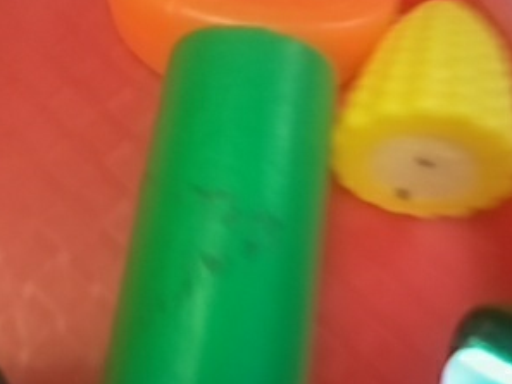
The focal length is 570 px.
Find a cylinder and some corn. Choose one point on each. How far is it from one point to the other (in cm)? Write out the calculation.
Cylinder: at (223, 241), depth ≈ 8.3 cm
Corn: at (438, 109), depth ≈ 9.0 cm
Difference in the image plane ≈ 4.0 cm
Depth difference = 9.0 − 8.3 = 0.7 cm
Distance = √(difference in the image plane² + depth difference²) = √(4.0² + 0.7²) = 4.1 cm
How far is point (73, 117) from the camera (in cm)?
10.9
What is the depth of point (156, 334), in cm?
7.9
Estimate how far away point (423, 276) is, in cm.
11.0
